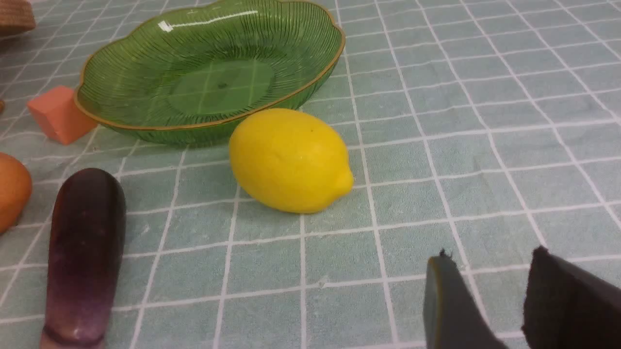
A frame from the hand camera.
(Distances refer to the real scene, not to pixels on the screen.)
distance between point [398, 208] and point [91, 291]: 19.2cm
far object point [91, 291] vs point [28, 77]: Point [28, 77]
est. distance point [297, 55] to point [280, 227]: 23.1cm
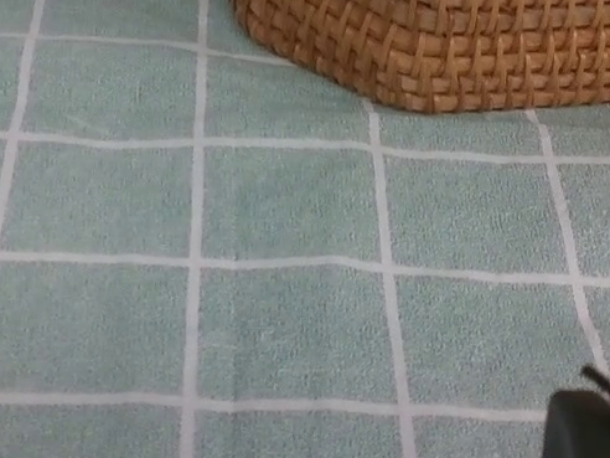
distance between point [78, 260] and point [572, 108]: 15.1cm
far object point [573, 413] vs point [78, 260]: Point [78, 260]
est. distance point [128, 272] to point [573, 413]: 16.8cm
